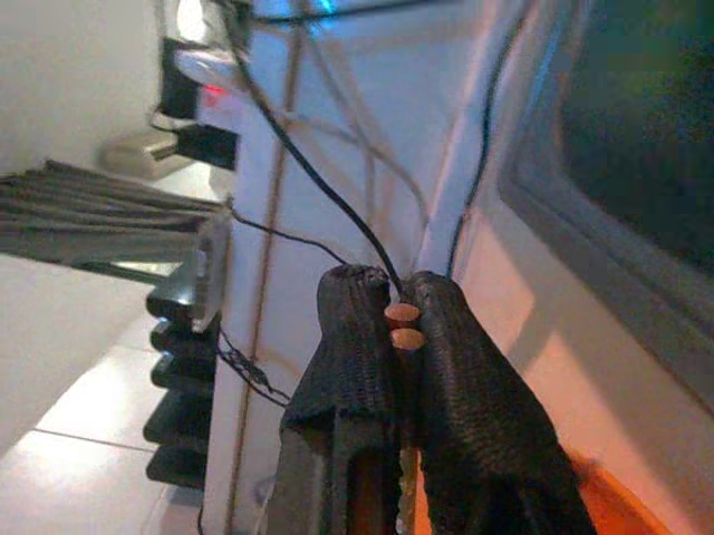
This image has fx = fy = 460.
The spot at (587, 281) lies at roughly 227 millimetres from the camera.
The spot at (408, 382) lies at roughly 76 millimetres from the camera.
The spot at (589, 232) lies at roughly 239 millimetres from the camera.
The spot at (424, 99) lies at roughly 417 millimetres from the camera.
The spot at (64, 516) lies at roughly 715 millimetres from the camera.
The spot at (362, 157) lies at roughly 430 millimetres from the camera.
